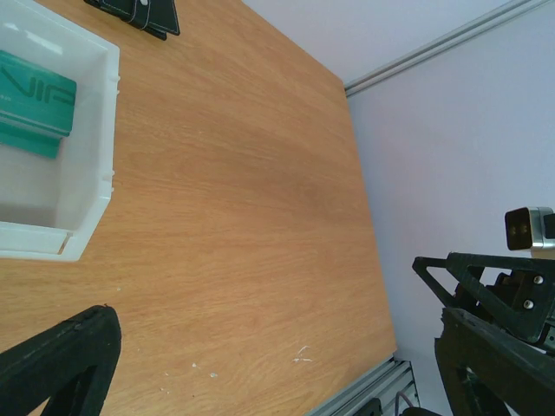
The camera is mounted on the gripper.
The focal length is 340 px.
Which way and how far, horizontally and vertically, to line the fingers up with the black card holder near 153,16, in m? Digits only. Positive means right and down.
(-0.157, -0.100)
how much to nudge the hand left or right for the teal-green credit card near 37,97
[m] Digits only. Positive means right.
-0.206
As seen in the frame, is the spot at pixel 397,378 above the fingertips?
no
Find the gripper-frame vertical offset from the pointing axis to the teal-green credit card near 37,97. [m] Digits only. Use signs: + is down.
-0.030
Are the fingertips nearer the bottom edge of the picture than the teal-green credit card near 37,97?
yes
